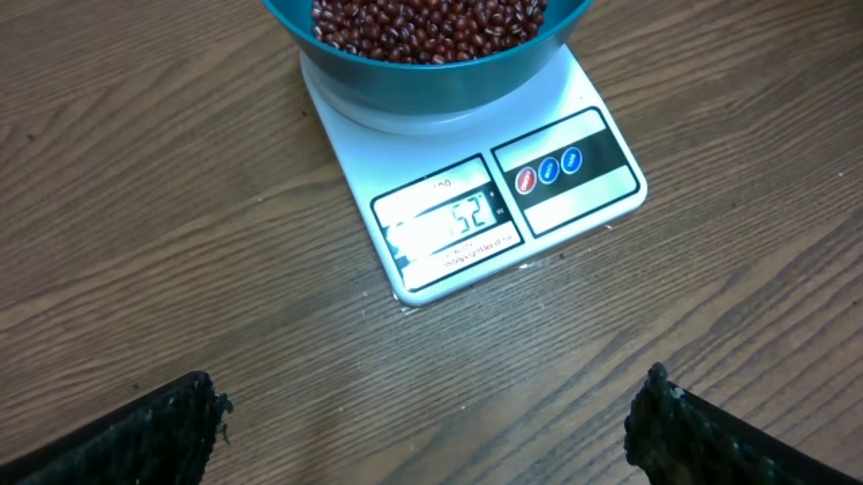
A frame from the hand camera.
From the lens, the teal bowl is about 186 mm away.
